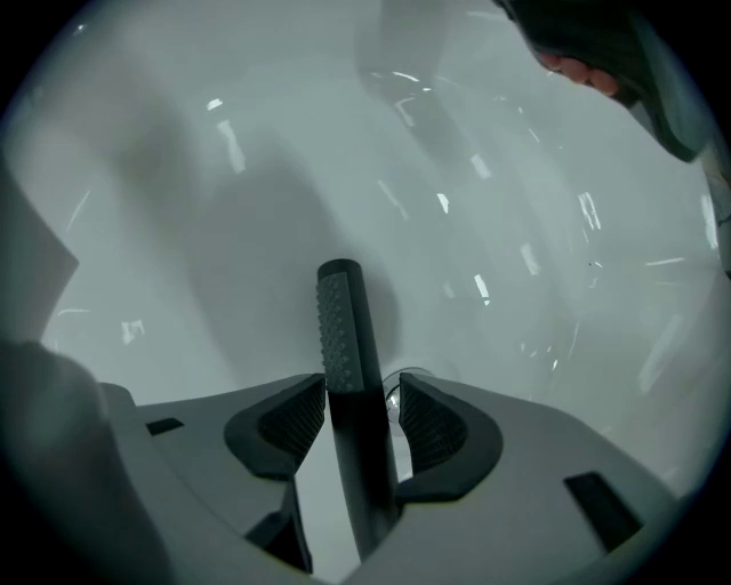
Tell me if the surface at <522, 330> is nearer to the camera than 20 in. Yes.
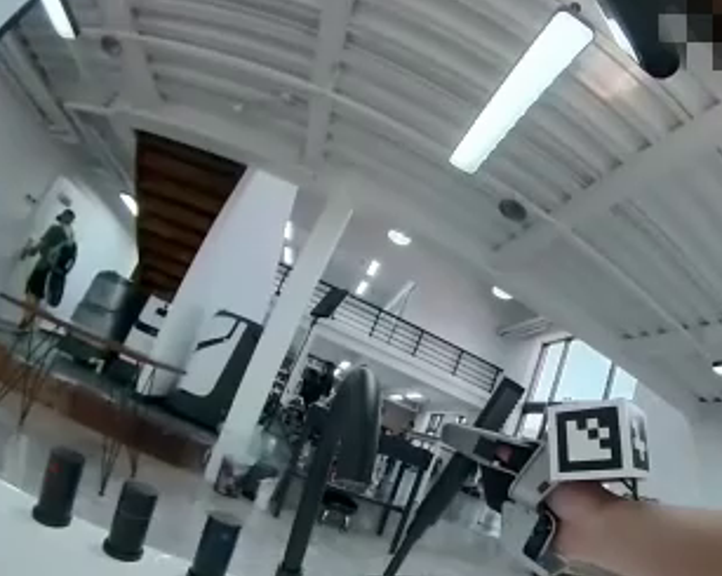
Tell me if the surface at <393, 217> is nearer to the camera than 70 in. No.
